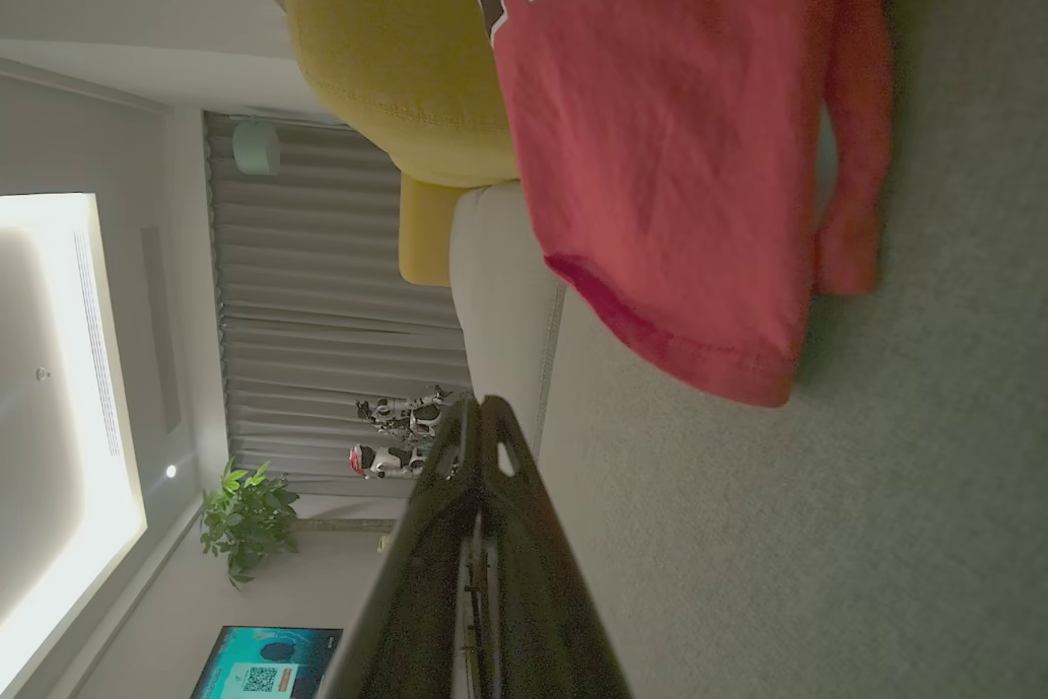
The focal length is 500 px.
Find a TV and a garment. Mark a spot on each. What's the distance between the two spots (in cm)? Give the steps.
TV: pixel (269, 661), depth: about 279.4 cm
Garment: pixel (671, 68), depth: about 15.4 cm
Gap in the image plane: about 212.2 cm
Depth gap = 279.4 - 15.4 = 264.0 cm
Total distance = sqrt(gap in the image plane^2 + depth gap^2) = sqrt(212.2^2 + 264.0^2) = 338.7 cm
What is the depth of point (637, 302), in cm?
19.6
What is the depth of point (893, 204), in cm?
13.3
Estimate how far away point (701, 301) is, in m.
0.169
